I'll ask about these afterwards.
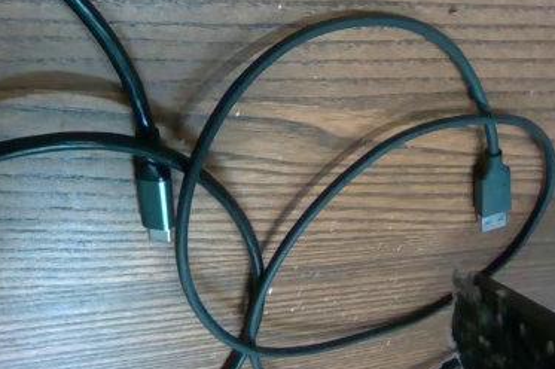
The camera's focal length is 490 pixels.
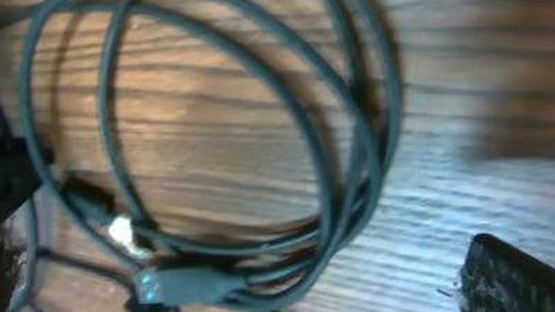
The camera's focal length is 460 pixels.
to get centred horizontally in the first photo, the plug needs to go left.
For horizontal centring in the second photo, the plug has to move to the right.
